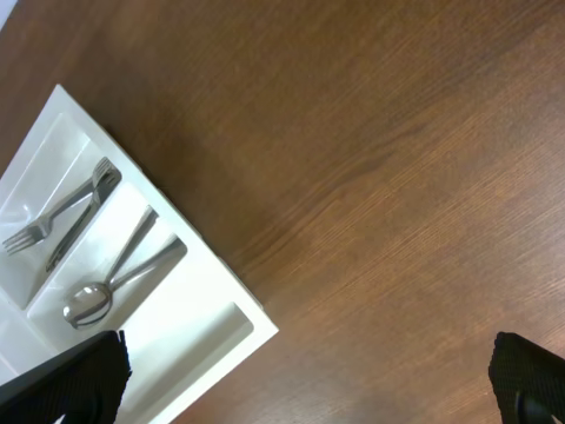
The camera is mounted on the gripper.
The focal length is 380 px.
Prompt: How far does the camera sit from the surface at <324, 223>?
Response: approx. 386 millimeters

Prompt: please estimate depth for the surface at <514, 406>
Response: approx. 81 millimeters

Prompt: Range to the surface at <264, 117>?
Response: approx. 387 millimeters

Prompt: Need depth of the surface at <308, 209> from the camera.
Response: approx. 389 millimeters

